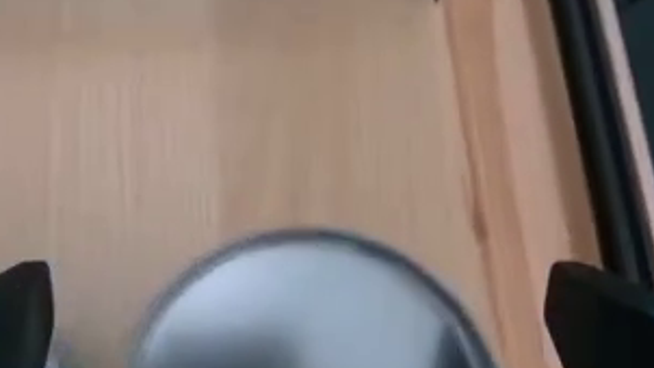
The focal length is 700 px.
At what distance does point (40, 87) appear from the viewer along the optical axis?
227 mm

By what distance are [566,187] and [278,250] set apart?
31.0cm

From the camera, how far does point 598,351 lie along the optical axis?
0.099 metres

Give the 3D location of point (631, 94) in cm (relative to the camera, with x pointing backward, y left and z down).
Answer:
(-41.5, -16.9, -5.1)

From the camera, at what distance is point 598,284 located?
0.100 metres

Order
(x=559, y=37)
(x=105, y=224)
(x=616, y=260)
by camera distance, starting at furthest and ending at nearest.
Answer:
(x=559, y=37) > (x=616, y=260) > (x=105, y=224)

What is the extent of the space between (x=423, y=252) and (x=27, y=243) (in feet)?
0.413

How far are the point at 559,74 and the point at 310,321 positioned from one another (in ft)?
1.133

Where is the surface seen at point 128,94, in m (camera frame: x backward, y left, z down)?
(-0.231, 0.067, -0.030)

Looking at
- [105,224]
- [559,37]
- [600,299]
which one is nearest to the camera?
[600,299]

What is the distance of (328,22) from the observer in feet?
0.823

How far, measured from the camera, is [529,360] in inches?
14.67

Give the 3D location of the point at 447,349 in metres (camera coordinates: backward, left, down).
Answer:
(-0.126, -0.020, 0.029)

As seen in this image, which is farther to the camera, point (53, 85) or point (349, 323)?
point (53, 85)

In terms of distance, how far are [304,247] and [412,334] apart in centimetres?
2.4

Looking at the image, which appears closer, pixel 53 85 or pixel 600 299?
pixel 600 299

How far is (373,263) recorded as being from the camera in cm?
13.0

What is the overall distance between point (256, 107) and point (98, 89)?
54 millimetres

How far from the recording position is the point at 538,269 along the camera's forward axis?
1.274ft

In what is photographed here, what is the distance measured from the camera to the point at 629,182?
396mm

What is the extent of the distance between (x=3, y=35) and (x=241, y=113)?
8.7 centimetres

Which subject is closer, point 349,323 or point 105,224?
point 349,323

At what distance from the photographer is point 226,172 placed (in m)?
0.228
